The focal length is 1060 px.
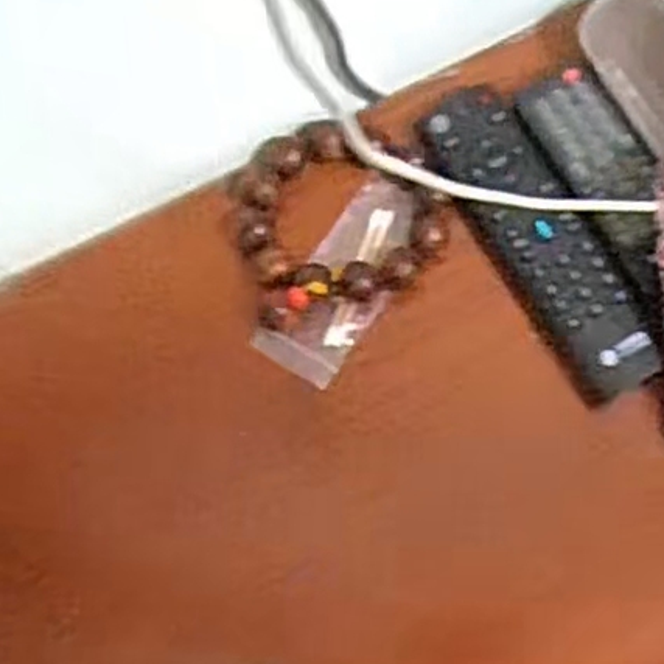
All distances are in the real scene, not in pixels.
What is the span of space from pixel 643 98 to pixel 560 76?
42mm

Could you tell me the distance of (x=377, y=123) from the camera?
51.1 cm

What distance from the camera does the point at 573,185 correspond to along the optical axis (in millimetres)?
485

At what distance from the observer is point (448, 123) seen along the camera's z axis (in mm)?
500

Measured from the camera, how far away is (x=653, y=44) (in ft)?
1.616

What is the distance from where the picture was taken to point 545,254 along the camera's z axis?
47.5cm

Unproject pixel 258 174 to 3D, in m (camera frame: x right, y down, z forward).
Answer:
(-0.033, -0.073, 0.505)

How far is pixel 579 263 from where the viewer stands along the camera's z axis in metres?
0.473

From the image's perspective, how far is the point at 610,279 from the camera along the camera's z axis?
0.472m

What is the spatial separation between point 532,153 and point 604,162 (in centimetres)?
3.3

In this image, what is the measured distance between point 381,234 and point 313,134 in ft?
0.186

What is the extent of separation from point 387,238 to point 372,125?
5.5 centimetres

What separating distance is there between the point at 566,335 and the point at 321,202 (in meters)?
0.133

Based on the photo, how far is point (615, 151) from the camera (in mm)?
487

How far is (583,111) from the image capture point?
1.620 feet

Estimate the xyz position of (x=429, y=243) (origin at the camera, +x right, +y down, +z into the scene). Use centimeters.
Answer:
(4.5, -4.0, 48.6)

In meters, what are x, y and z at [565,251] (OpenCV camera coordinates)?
(0.106, -0.037, 0.474)
